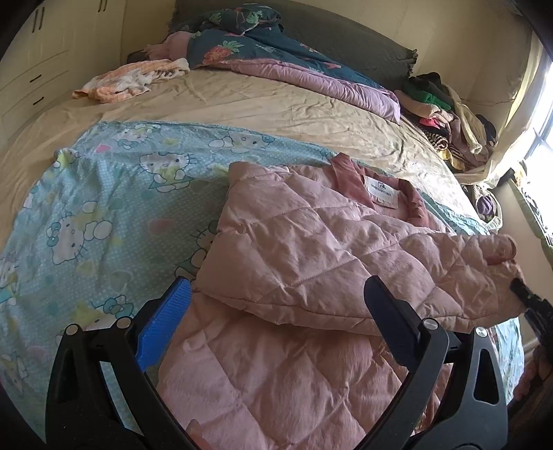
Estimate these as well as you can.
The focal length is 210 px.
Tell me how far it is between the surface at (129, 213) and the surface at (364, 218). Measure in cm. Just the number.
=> 30.8
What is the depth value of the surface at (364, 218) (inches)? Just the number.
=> 9.4
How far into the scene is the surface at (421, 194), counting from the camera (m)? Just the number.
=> 0.483
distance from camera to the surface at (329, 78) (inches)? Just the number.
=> 34.9
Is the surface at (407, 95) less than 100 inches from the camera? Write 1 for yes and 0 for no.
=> 1
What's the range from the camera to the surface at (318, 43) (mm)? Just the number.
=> 1234
